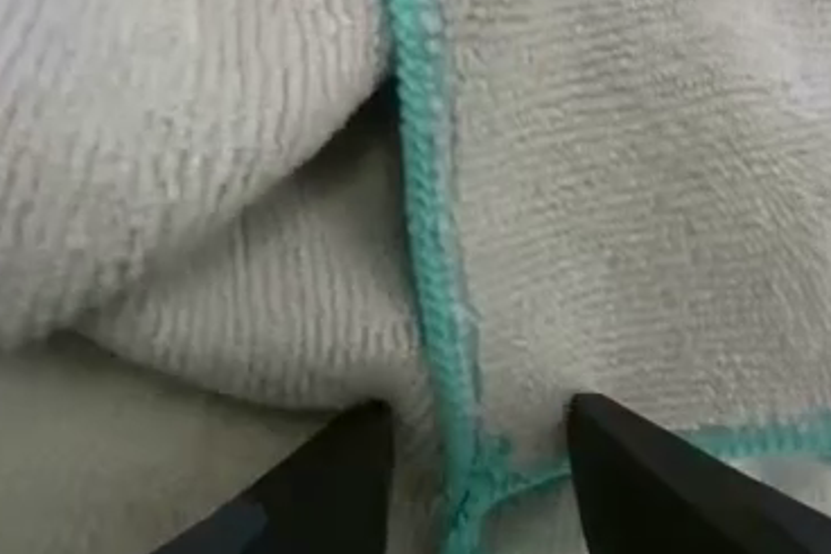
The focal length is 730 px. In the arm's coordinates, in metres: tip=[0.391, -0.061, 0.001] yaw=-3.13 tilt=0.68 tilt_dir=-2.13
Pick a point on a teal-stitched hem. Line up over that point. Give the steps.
Teal-stitched hem: at (455, 487)
Where the gripper would land: (473, 429)
Offset right in the picture ≈ -0.005 m
Offset up in the picture ≈ -0.009 m
Picture right, in the arm's axes = (cos(yaw), sin(yaw)) = (cos(-3.13), sin(-3.13)) = (-1.000, -0.012)
Picture up, in the arm's axes = (-sin(yaw), cos(yaw)) = (0.012, -1.000)
Move = offset right × picture right + offset up × picture up = -0.005 × (-1.000, -0.012) + (-0.009) × (0.012, -1.000) = (0.005, 0.009) m
Goal = tip + move = (0.391, -0.061) + (0.005, 0.009) = (0.396, -0.052) m
Length of the move = √(0.005² + 0.009²) = 0.010 m
Lined up before the move (within 0.02 m)? 0.010 < 0.02, so yes
